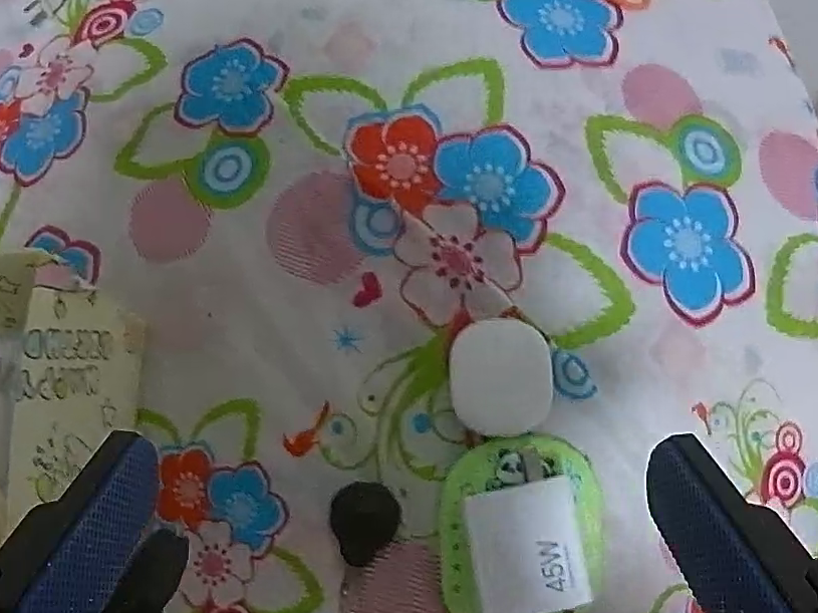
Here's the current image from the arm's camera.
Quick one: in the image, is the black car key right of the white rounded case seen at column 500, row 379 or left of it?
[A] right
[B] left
B

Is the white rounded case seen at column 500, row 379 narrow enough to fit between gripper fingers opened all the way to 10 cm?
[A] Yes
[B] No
A

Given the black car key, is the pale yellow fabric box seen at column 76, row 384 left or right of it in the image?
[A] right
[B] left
B

